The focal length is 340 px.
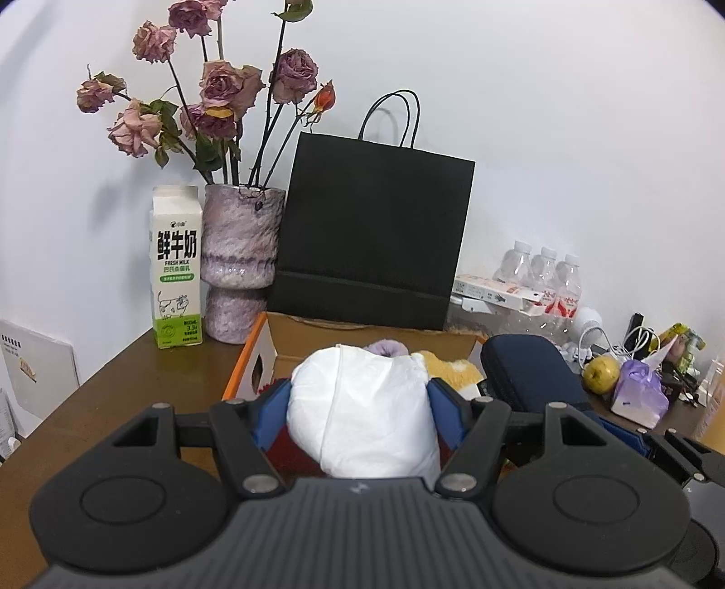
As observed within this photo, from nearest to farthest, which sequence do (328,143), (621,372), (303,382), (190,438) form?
(190,438), (303,382), (328,143), (621,372)

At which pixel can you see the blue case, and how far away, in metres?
(530,371), 0.181 metres

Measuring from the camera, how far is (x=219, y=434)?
7.9 cm

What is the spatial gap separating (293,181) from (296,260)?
0.11 metres

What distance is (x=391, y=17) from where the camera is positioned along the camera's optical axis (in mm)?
453

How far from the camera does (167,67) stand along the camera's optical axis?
0.46 metres

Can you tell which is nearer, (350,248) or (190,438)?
(190,438)

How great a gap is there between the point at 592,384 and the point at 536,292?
203 millimetres

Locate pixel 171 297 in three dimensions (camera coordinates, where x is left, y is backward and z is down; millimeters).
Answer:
(268, -427, -7)

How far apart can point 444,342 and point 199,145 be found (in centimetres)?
46.3

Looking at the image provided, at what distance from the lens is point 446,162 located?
430 millimetres

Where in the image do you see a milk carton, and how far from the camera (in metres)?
(177, 267), 0.420 metres

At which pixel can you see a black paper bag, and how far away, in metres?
[372, 235], 0.463 metres

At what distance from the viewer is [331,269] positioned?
0.47m

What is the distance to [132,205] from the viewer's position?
0.53 metres

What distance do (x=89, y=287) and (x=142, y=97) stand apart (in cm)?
42.4

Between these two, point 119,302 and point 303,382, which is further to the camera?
point 119,302

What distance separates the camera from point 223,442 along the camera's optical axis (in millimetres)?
75

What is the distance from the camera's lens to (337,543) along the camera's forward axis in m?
0.04

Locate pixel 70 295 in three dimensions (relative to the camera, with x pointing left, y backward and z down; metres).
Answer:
(0.683, -0.578, -0.016)
